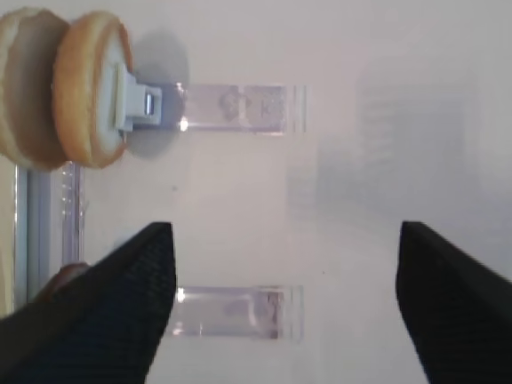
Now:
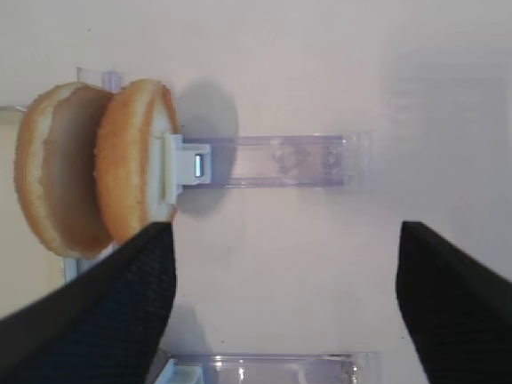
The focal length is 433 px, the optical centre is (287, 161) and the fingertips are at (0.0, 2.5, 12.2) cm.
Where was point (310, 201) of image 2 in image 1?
[251, 149]
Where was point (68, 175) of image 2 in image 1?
[28, 86]
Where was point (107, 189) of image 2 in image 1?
[61, 97]
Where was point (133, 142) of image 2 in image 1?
[88, 56]
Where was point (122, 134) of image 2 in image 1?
[79, 48]
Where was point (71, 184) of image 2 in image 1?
[29, 95]
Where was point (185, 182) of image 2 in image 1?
[134, 111]
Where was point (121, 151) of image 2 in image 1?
[76, 62]
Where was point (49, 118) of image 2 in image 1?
[15, 29]
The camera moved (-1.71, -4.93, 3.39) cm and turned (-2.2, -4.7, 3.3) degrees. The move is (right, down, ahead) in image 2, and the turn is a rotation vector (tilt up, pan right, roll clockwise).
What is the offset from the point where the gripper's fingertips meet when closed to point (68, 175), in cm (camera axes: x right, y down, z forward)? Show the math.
Match in image 1: (28, 86)
Lens distortion: small
Without the rotation = (28, 86) rotated by (2.2, 4.7, -3.3) degrees = (68, 86)
Disparity in y = 86 - 175 = -89 px
Pixels from centre = 86 - 161 = -75 px
Depth = (focal length · move down - pixels from centre · move ahead) / disparity = (433 · (-4.93) - (-75) · 3.39) / (-89) = (-2134.69 - (-254.25)) / (-89) = -1880.44 / (-89) = 21.1 cm
Right of the camera ≈ -10.5 cm
Down from the camera ≈ 0.7 cm
From the fingertips = (right, down, depth) - fingertips = (-10.5, 0.7, 21.1) - (0.0, 2.5, 12.2) = (-10.5, -1.8, 8.9) cm
Between the fingers? no
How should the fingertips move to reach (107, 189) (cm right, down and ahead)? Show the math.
Match in image 1: (61, 97)
Lens distortion: small
Without the rotation = (61, 97) rotated by (2.2, 4.7, -3.3) degrees = (100, 94)
Disparity in y = 94 - 189 = -95 px
Pixels from centre = 94 - 161 = -67 px
Depth = (focal length · move down - pixels from centre · move ahead) / disparity = (433 · (-4.93) - (-67) · 3.39) / (-95) = (-2134.69 - (-227.13)) / (-95) = -1907.56 / (-95) = 20.1 cm
Right of the camera = (x - centre x) · depth / focal length = (107 - 287) · 20.1 / 433 = -8.4 cm
Down from the camera = (y - centre y) · depth / focal length = (189 - 161) · 20.1 / 433 = 1.3 cm
From the fingertips = (right, down, depth) - fingertips = (-8.4, 1.3, 20.1) - (0.0, 2.5, 12.2) = (-8.4, -1.2, 7.9) cm
Between the fingers? no
